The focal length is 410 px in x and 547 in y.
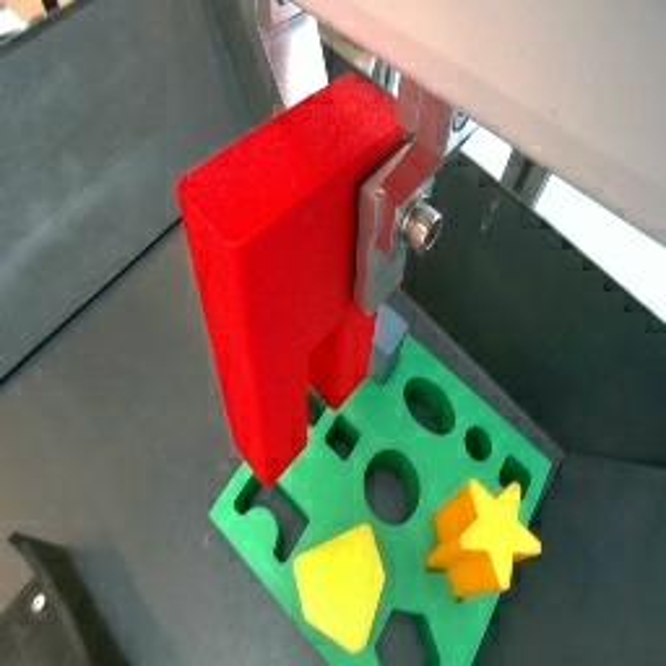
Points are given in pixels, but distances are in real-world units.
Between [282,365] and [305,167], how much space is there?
5.1 cm

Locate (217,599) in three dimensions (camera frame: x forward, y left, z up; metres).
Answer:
(0.384, 0.103, -0.191)

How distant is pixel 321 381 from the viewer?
18.7cm

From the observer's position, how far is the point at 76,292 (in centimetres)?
48.1

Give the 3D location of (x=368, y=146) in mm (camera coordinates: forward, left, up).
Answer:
(115, -12, 40)

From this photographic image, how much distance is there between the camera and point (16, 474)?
42.0 cm

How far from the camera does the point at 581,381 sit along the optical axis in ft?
1.295

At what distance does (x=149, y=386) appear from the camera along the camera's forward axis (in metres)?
0.458

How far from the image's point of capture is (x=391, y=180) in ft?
0.379

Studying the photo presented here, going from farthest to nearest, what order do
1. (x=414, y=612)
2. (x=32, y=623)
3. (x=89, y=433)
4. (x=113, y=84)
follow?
(x=113, y=84)
(x=89, y=433)
(x=32, y=623)
(x=414, y=612)

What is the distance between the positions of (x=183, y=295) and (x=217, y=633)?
0.286 metres

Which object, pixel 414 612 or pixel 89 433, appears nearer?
pixel 414 612

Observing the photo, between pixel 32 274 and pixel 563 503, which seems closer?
pixel 563 503

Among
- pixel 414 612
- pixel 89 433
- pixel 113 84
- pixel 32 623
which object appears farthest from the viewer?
pixel 113 84

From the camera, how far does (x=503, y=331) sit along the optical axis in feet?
1.436

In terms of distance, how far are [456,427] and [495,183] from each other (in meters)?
0.180

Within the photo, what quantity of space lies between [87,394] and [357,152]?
0.447 metres

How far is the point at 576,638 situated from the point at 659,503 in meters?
0.118

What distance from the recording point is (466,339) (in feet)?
1.558

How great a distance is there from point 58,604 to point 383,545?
27.3 centimetres

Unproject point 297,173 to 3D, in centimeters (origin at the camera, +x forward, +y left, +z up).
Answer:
(10.9, 0.7, 3.2)

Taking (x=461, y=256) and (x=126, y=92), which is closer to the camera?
(x=461, y=256)

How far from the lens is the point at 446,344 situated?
48.6 centimetres
